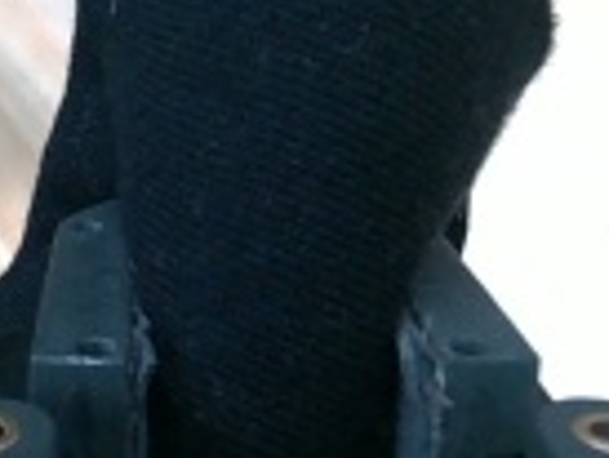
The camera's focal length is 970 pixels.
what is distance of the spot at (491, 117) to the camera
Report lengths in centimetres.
8.1 cm.
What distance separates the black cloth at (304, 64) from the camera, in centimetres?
7.3 cm.
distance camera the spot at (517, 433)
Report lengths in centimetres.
7.6 cm.
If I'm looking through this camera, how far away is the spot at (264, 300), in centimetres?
7.8 cm.
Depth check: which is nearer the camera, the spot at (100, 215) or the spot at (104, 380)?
The spot at (104, 380).
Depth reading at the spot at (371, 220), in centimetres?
7.7 cm.
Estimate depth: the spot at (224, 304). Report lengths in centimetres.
7.9 cm.
